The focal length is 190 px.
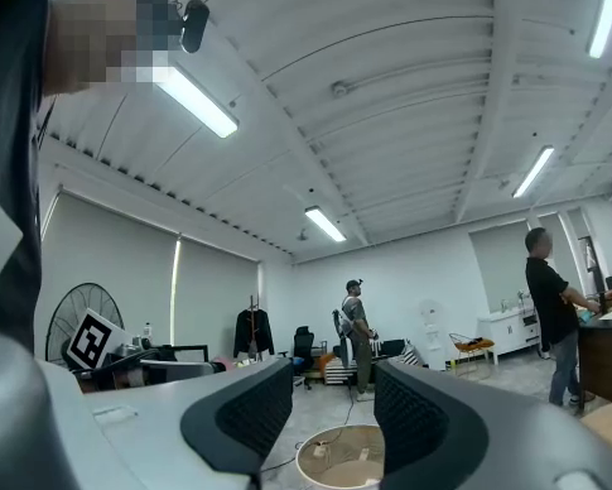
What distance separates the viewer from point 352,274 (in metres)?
3.95

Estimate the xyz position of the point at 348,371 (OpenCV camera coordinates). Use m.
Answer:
(0.683, 2.146, 2.757)

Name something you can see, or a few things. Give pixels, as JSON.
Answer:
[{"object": "round tub", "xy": [345, 457]}]

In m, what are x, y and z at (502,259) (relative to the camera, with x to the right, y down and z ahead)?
(3.743, 0.165, 2.543)

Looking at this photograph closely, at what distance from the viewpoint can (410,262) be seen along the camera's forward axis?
3.43 meters

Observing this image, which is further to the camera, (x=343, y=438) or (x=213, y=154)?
(x=213, y=154)

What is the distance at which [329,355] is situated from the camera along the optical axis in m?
3.31

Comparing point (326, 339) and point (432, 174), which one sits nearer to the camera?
point (432, 174)

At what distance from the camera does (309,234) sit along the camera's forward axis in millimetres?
3791

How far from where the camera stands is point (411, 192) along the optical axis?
8.548 ft

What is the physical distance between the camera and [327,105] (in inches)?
57.95

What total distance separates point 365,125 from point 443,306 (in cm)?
323.4

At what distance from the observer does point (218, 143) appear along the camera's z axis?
1.75 m

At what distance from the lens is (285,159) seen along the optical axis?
2.05 metres

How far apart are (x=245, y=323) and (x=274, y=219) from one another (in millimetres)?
1732

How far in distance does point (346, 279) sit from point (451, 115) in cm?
334.9

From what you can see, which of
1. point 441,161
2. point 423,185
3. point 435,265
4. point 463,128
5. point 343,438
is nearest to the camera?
point 343,438

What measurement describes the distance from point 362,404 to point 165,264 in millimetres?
3263
